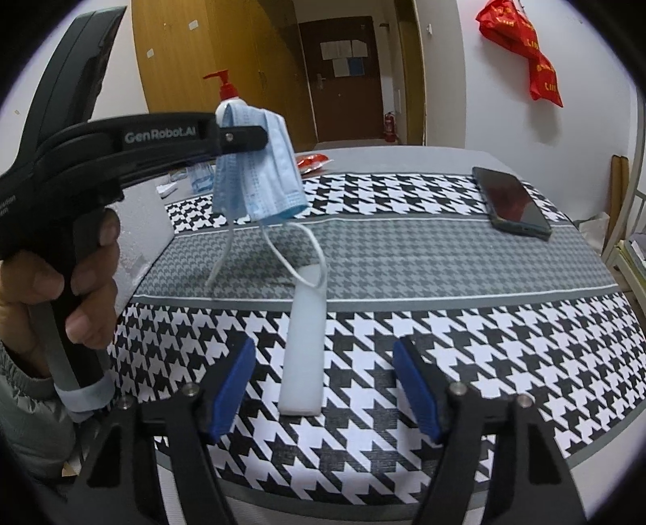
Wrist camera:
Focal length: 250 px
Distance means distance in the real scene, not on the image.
the spot at (487, 234) → the spot at (196, 271) length ... 287 millimeters
the spot at (196, 271) depth (from camera) ... 221 millimeters
depth reading for the spot at (334, 82) ... 2770 millimeters
